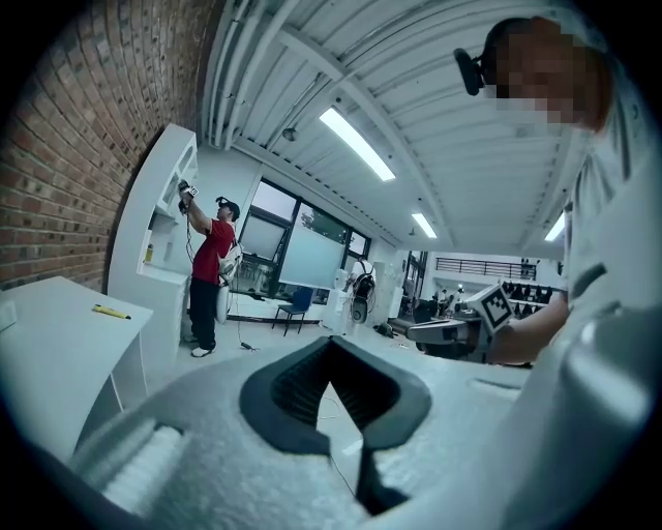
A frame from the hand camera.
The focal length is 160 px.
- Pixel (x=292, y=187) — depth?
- 9.5 feet
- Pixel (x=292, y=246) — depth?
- 10.4 feet
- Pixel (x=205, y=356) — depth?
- 3.8 feet
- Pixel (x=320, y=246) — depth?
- 11.9 feet
